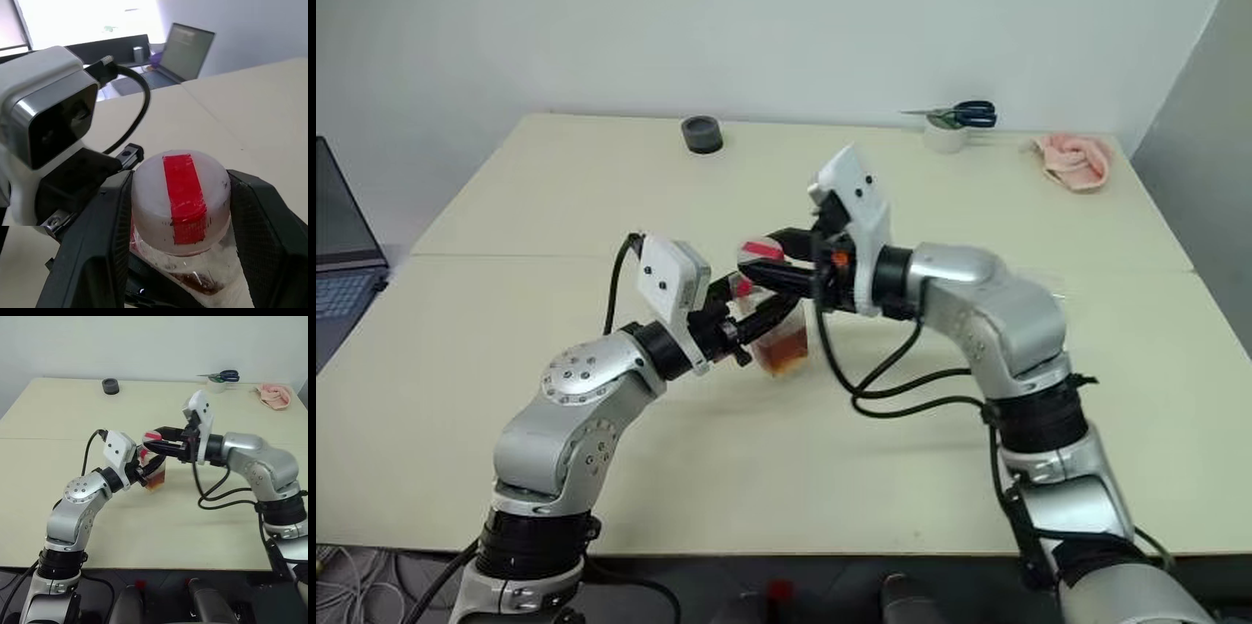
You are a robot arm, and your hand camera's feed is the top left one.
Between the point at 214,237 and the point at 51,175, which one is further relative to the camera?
the point at 51,175

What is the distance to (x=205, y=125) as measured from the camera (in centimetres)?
48.8

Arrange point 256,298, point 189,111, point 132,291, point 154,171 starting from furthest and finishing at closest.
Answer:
1. point 189,111
2. point 132,291
3. point 154,171
4. point 256,298

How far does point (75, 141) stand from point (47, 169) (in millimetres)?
22

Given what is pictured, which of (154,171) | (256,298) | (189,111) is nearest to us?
(256,298)

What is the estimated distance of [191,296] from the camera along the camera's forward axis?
11.5cm

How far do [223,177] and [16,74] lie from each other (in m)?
0.089

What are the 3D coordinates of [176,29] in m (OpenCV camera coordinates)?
(0.087, -0.489, 0.990)

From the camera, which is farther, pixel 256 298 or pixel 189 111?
pixel 189 111

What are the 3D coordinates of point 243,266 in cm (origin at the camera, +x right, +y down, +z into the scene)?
(2.9, 3.7, 8.3)

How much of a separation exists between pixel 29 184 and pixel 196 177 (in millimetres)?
97

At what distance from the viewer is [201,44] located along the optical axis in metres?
0.904

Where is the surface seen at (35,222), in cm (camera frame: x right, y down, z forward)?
(-7.3, 4.2, 15.4)

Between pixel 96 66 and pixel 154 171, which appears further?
pixel 96 66

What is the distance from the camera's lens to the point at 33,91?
100 mm

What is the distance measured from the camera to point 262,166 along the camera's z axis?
376 millimetres

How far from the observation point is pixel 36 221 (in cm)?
15.5

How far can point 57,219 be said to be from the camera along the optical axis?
12.9cm

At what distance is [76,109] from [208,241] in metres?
0.080

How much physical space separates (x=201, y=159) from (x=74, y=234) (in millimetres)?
53

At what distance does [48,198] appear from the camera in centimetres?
13.8

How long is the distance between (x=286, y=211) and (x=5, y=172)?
0.446 feet

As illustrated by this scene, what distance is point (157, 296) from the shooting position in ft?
0.390
